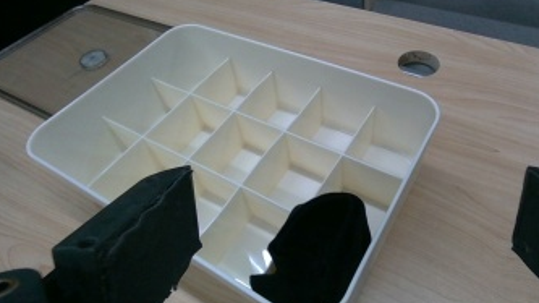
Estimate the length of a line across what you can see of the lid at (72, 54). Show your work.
Physical span ≈ 20.3 cm
Opposite edges: (3, 96), (136, 17)
Apparent span = sqrt((136 - 3)^2 + (96 - 17)^2) = 155 px
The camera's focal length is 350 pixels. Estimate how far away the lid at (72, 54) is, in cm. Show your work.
Distance from the camera = focal length * physical span / apparent span = 350 * 20.3 / 155 = 45.8 cm
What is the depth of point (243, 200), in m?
0.286
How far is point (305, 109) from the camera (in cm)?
32.5
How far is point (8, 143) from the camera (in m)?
0.390
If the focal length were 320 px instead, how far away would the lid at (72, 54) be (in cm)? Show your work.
Distance from the camera = focal length * physical span / apparent span = 320 * 20.3 / 155 = 41.9 cm
